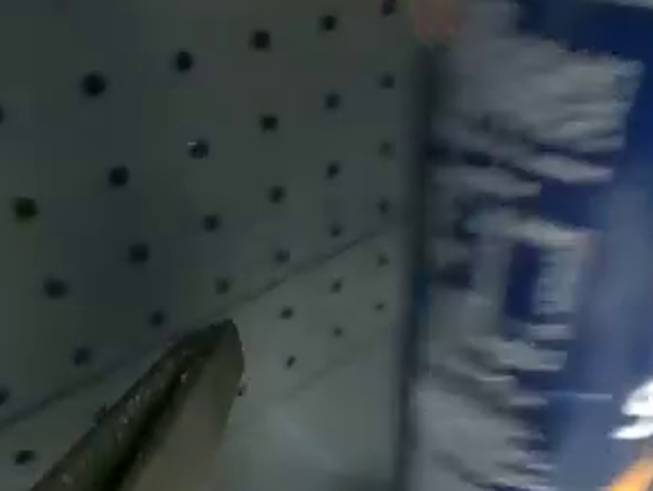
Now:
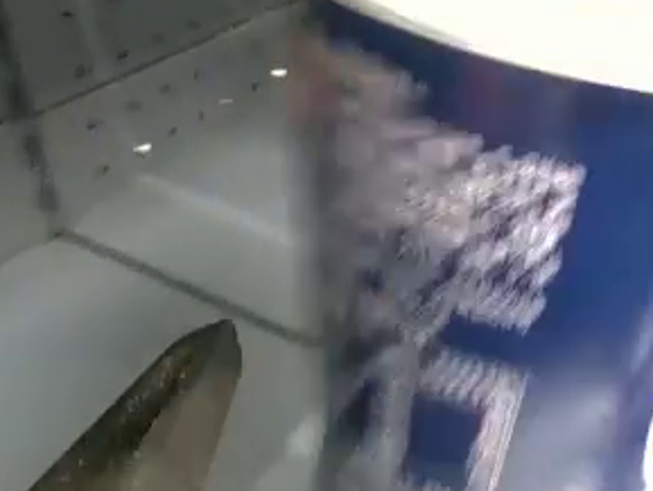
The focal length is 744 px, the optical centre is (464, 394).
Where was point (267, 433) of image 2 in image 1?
out of view
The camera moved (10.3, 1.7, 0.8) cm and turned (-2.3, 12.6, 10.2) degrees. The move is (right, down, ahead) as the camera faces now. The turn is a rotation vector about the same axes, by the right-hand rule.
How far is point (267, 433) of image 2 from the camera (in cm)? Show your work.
In image 1: out of view, so can't triangulate
Estimated depth ≈ 26.6 cm
